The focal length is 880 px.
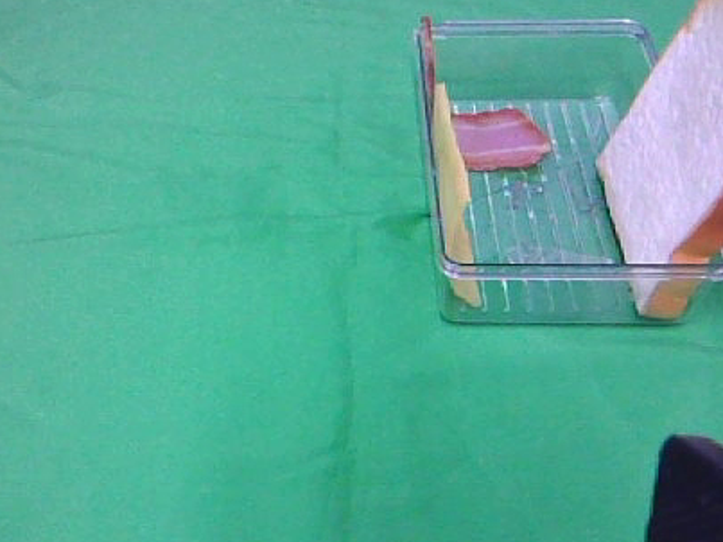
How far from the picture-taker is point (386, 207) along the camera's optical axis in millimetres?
496

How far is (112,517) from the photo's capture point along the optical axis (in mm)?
372

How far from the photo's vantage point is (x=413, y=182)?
50.9 cm

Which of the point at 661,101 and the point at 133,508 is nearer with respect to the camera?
the point at 133,508

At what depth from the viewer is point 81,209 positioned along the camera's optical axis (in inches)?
19.11

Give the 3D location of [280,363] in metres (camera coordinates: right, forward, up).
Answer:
(-0.039, 0.426, -0.045)

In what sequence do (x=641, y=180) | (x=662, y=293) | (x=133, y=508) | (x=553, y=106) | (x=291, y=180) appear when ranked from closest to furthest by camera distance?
(x=133, y=508), (x=662, y=293), (x=641, y=180), (x=291, y=180), (x=553, y=106)

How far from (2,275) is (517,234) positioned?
274mm

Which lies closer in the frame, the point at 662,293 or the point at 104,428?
the point at 104,428

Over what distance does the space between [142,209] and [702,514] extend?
415 millimetres

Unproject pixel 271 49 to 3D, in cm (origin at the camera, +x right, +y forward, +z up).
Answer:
(-6.0, 58.5, 14.7)

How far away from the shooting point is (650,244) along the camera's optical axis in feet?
1.449

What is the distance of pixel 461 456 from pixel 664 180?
0.540ft

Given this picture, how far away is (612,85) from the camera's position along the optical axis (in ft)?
1.833

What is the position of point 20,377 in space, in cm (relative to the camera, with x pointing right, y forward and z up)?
(-16.3, 41.3, -5.1)

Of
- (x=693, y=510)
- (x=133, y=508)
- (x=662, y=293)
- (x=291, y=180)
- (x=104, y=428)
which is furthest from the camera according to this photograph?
(x=291, y=180)

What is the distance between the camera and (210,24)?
0.600 metres

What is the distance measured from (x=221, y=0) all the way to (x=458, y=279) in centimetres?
31.8

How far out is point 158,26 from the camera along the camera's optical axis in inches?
23.49

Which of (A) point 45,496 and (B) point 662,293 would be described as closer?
(A) point 45,496

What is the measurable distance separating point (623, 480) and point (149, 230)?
0.877ft

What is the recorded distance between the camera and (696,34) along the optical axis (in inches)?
16.70

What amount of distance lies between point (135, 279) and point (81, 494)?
0.397ft
